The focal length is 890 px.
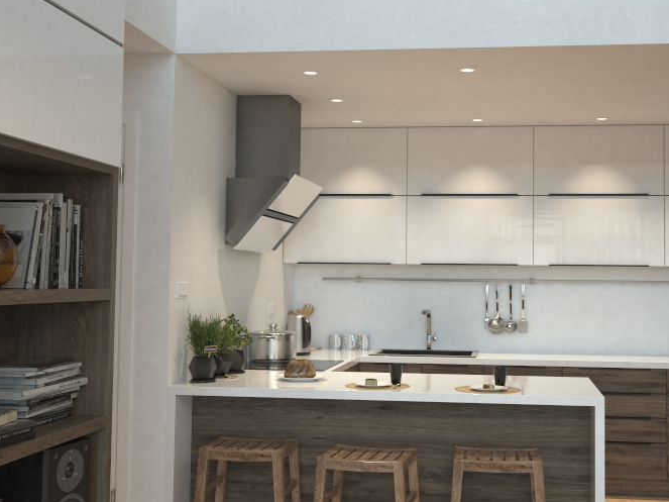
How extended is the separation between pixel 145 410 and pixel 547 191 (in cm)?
308

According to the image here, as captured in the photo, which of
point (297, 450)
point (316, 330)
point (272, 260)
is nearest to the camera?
point (297, 450)

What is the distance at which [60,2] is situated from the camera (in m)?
2.49

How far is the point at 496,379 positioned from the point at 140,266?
1742 mm

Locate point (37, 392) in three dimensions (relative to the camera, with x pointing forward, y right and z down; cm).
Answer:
(257, -82, 39)

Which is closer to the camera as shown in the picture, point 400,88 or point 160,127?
point 160,127

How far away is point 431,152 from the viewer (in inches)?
240

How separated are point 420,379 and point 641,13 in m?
2.04

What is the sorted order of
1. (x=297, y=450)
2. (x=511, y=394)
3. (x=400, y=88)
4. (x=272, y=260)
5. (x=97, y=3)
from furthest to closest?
(x=272, y=260) → (x=400, y=88) → (x=297, y=450) → (x=511, y=394) → (x=97, y=3)

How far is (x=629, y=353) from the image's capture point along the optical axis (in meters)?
6.10

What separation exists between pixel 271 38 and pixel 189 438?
6.37 feet

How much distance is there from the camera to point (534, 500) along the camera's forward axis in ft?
13.0

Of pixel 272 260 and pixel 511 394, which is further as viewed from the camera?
pixel 272 260

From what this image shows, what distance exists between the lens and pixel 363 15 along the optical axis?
4.09 metres

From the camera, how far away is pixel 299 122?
5375 mm

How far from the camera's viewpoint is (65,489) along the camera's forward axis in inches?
105

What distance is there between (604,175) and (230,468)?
3150 millimetres

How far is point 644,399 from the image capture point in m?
5.52

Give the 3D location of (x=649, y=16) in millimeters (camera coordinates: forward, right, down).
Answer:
(3839, 1387, -1033)

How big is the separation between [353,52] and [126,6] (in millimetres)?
1027

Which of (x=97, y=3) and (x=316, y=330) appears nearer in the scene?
(x=97, y=3)

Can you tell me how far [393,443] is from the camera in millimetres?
4223

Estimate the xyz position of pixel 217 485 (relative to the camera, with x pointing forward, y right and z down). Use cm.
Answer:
(422, -54, 108)
